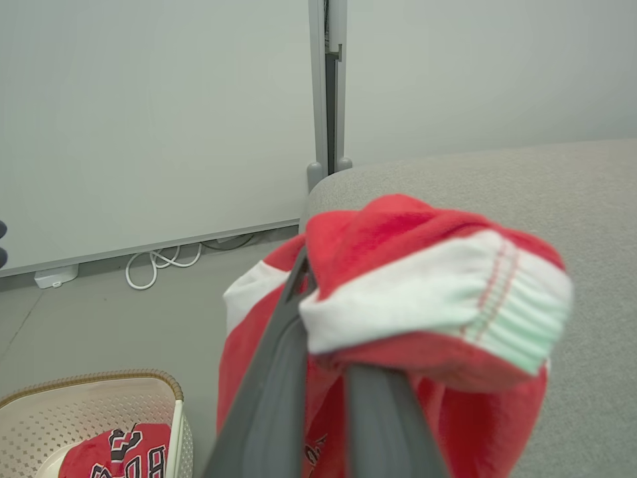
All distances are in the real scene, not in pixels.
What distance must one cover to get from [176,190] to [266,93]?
0.315 metres

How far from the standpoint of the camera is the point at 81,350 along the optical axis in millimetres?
702

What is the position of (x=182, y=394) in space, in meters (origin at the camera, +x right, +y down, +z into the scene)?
(-0.187, 0.213, 0.446)

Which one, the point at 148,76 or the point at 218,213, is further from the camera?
the point at 218,213

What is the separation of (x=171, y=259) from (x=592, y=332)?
0.925 meters

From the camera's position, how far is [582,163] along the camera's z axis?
18.97 inches

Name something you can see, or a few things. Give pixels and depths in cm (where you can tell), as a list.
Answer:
- red jersey (120, 451): 45.9 cm
- white power block (56, 275): 85.7 cm
- basket (106, 382): 47.9 cm
- shorts (438, 291)

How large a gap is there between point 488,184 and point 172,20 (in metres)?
0.618

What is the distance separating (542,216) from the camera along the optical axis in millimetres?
371

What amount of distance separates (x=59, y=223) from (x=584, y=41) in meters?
1.351

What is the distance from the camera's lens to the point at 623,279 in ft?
0.943

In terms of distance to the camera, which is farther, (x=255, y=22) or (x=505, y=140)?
(x=505, y=140)

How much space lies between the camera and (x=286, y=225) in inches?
36.38

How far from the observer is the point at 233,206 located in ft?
2.780

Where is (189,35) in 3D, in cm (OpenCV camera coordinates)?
(-24.5, -38.6, 60.9)

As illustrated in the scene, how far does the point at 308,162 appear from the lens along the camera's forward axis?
0.821m

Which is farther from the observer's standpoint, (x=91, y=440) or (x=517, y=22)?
(x=517, y=22)

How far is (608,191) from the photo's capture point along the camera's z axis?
0.406 metres
